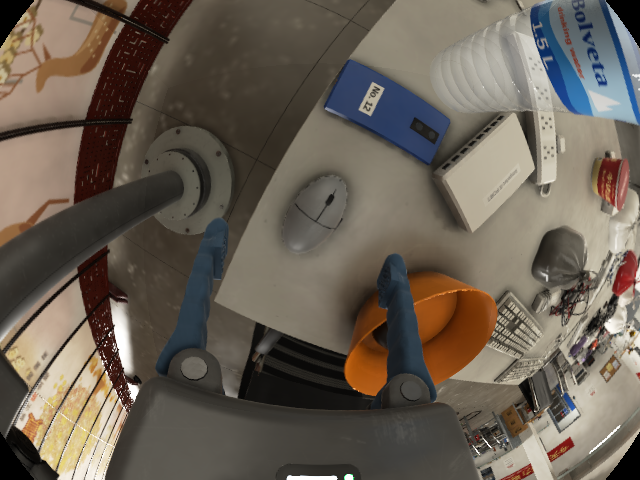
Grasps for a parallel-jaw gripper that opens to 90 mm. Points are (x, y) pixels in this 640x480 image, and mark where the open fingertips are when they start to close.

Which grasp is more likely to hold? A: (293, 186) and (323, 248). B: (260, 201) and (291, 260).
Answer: A

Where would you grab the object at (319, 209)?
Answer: [[289, 190], [337, 236]]

